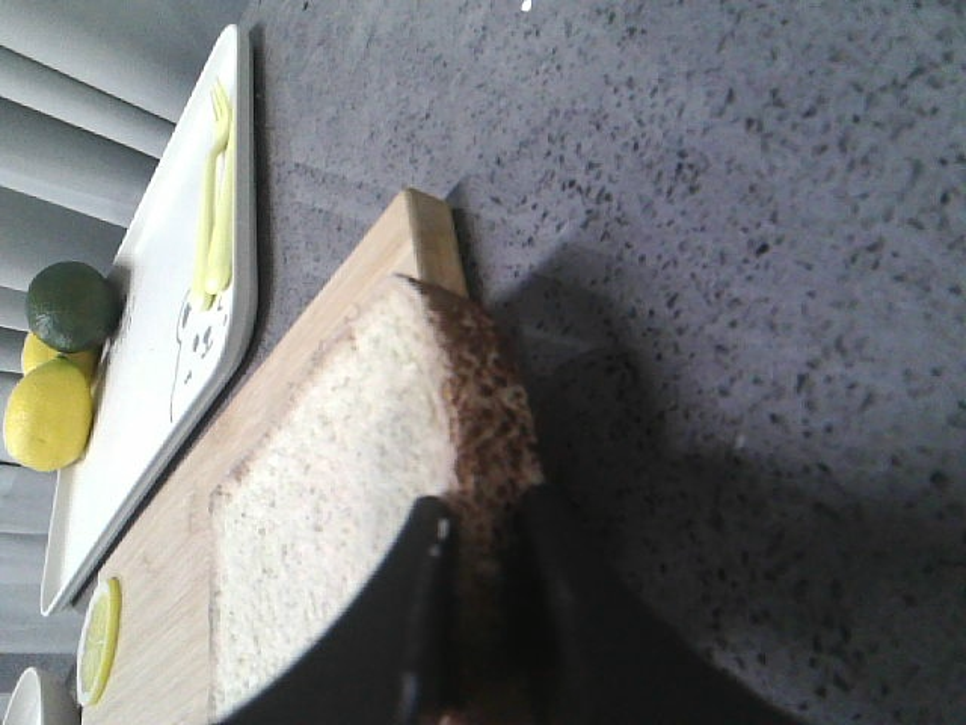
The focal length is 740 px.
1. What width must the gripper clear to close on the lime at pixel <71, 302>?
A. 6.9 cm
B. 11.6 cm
A. 6.9 cm
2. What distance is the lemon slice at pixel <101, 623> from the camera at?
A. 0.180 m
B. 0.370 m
B. 0.370 m
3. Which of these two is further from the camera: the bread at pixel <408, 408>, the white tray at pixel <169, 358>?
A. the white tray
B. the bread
A. the white tray
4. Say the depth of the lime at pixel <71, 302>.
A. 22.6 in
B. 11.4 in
A. 22.6 in
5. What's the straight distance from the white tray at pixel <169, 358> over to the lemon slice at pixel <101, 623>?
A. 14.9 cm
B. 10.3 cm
A. 14.9 cm
